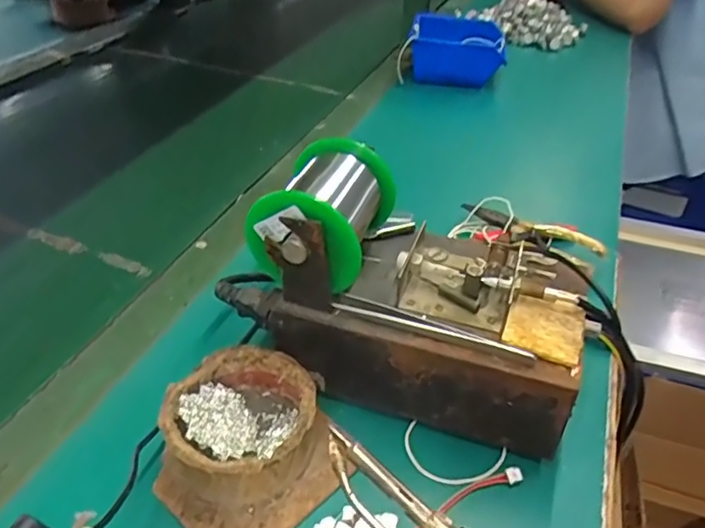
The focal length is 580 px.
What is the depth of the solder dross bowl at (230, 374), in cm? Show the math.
Endpoints: (159, 412), (316, 411)
Real size ≈ 9.1 cm
Size in the image = √((316 - 159)² + (412 - 411)²) = 157 px
Depth = focal length · real size / size in the image = 580 · 9.1 / 157 = 33.6 cm
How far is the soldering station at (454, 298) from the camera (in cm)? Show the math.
Endpoints: (243, 226), (643, 392)
Real size ≈ 27.8 cm
Size in the image = √((643 - 243)² + (392 - 226)²) = 433 px
Depth = focal length · real size / size in the image = 580 · 27.8 / 433 = 37.2 cm
